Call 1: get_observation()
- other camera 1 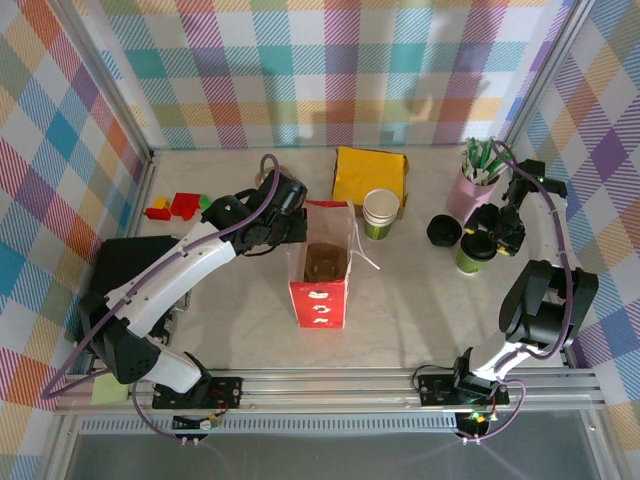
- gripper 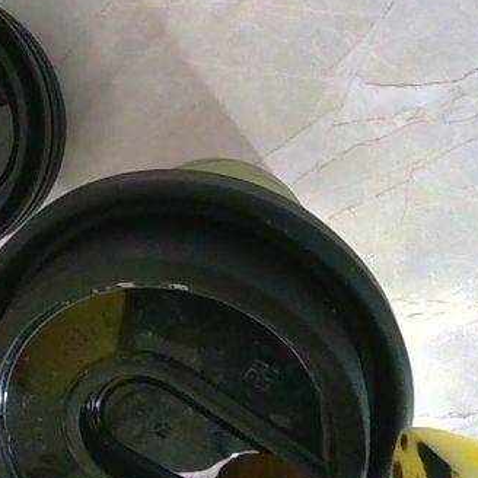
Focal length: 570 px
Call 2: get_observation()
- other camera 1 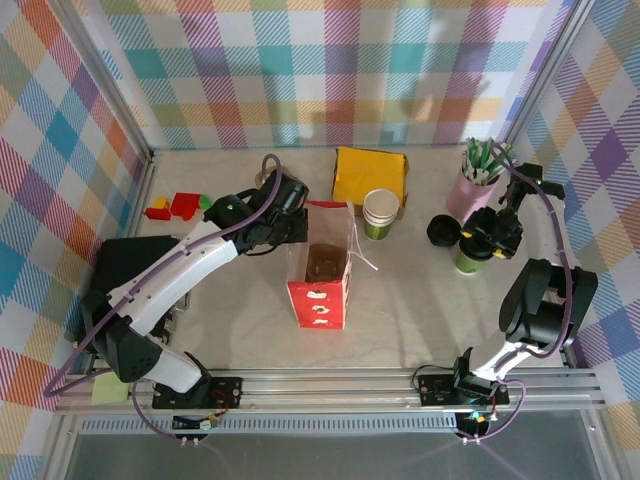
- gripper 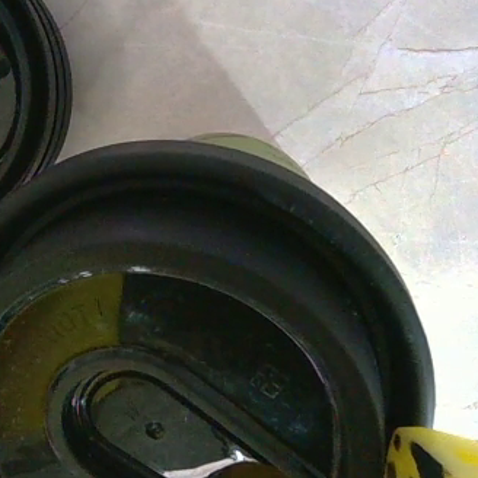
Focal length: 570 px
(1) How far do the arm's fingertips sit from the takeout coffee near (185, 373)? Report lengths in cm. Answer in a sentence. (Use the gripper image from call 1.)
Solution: The takeout coffee near (185, 373) lies roughly 1.4 cm from the fingertips.
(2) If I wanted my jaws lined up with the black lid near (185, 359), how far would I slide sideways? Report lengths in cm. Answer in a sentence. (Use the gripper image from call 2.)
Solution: The side offset from the fingertips to the black lid near (185, 359) works out to 0.2 cm right.
